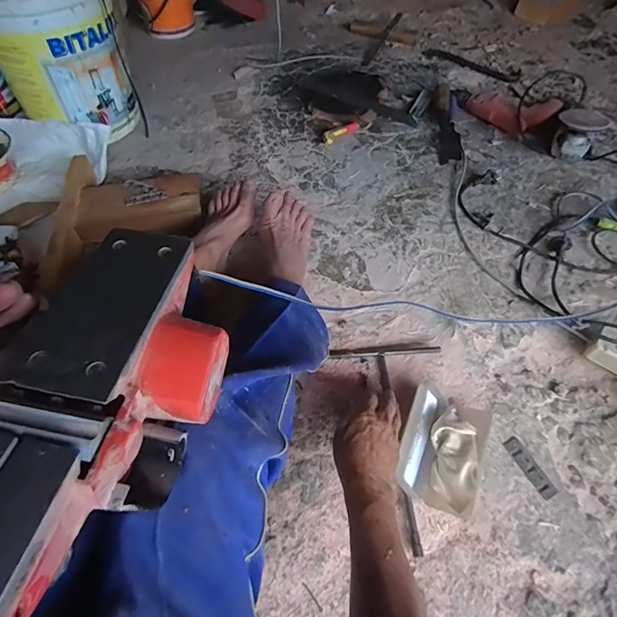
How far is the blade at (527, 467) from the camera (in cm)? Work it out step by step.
Opposite edges: (508, 438), (552, 497)
True span ~ 10.6 cm
Span in pixels = sqrt((552 - 508)**2 + (497 - 438)**2) = 74 px
Focal length ~ 410 px
Depth = focal length * true span / span in pixels = 410 * 10.6 / 74 = 58.7 cm
